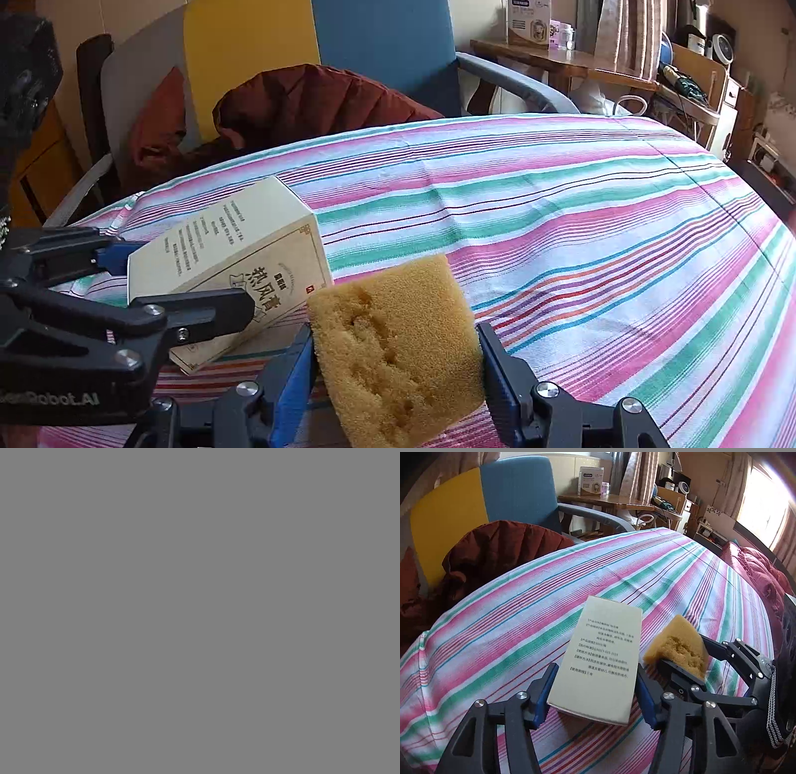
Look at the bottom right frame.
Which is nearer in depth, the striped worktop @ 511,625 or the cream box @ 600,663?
The cream box.

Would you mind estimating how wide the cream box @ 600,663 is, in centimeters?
Approx. 4.9 centimeters.

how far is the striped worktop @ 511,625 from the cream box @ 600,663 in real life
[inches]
Approx. 4.9 inches.

